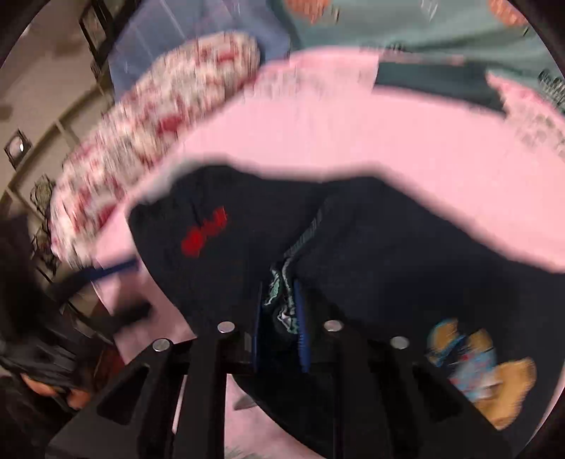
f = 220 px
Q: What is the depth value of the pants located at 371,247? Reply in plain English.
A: Seen from the camera, the pants located at 371,247 lies at a depth of 12.2 cm.
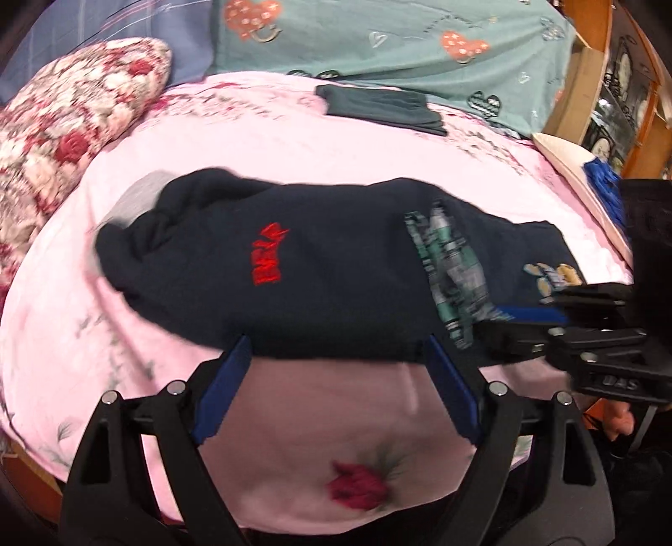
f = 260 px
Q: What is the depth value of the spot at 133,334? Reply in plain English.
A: Seen from the camera, the spot at 133,334 lies at a depth of 12.1 cm.
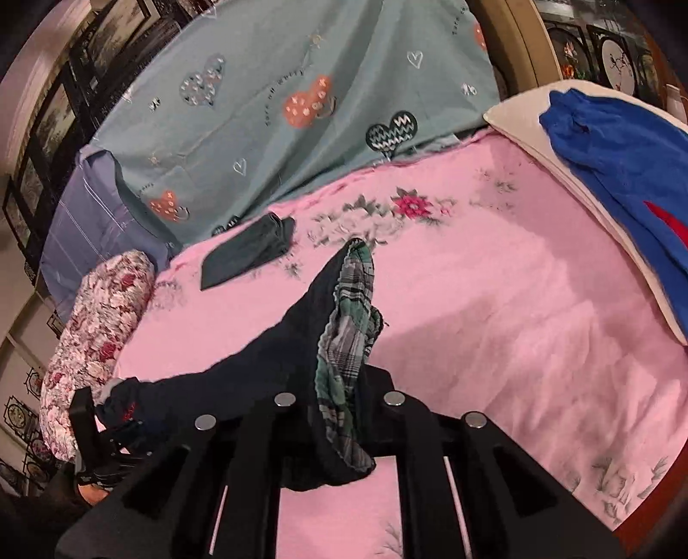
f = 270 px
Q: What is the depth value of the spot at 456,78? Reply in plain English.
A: Seen from the camera, the spot at 456,78 lies at a depth of 49.1 cm.
